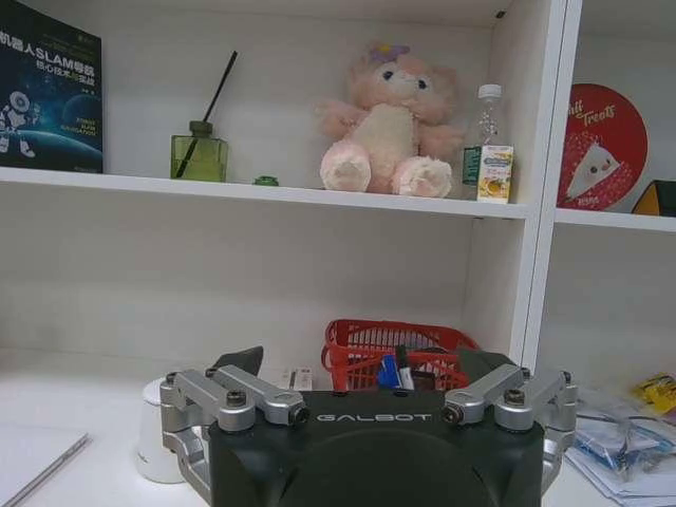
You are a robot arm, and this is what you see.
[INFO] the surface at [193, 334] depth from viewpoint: 81.3 cm
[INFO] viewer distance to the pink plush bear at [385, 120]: 65.5 cm
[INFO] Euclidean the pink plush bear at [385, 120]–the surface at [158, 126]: 42.4 cm
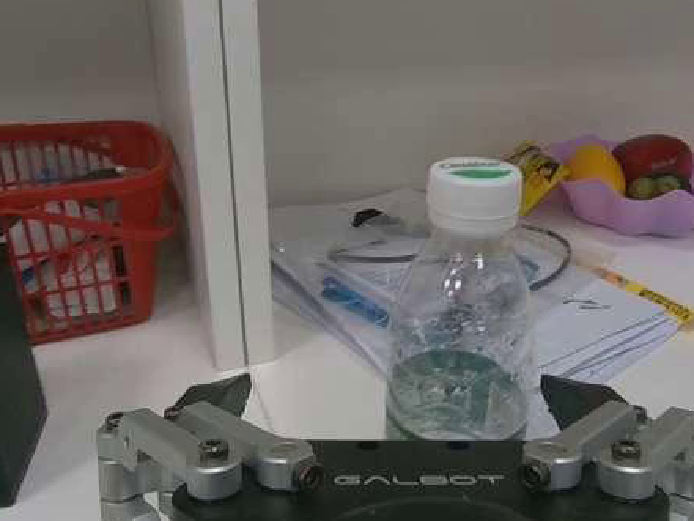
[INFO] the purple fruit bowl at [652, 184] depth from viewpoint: 57.7 cm
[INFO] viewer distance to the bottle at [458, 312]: 21.1 cm
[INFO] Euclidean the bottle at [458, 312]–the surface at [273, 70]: 41.9 cm
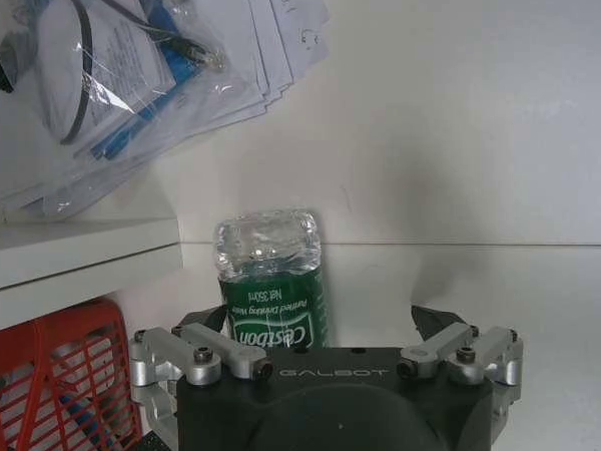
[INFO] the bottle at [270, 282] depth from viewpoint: 20.5 cm
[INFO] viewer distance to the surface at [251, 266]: 21.2 cm
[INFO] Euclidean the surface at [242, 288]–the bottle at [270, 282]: 1.5 cm
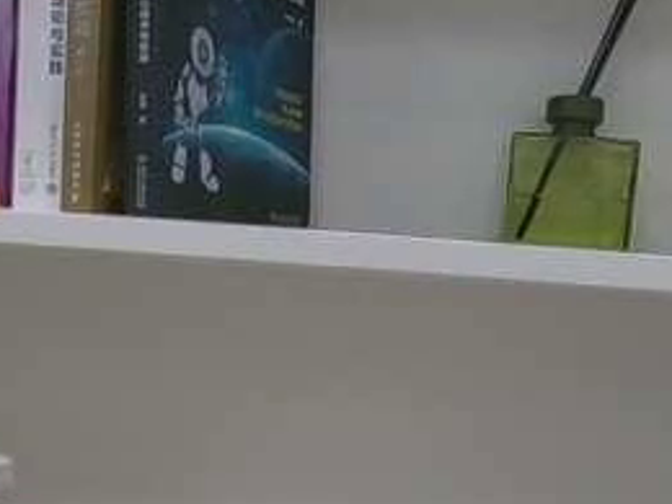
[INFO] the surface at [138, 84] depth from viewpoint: 59.0 cm
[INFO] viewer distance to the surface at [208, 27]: 64.0 cm
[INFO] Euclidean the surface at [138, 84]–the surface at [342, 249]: 18.2 cm
